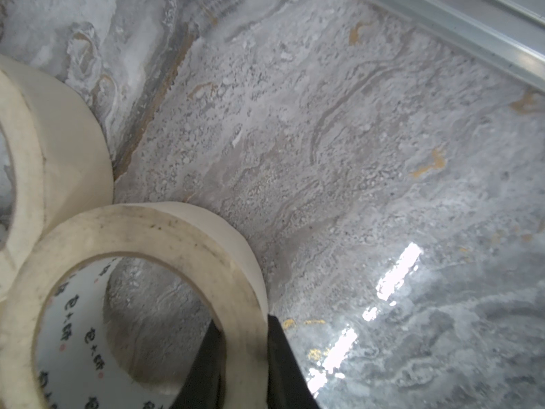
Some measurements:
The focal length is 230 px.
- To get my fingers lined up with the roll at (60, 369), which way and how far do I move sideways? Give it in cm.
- 8.1 cm left
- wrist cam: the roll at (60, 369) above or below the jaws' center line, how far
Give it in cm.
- 1.8 cm down
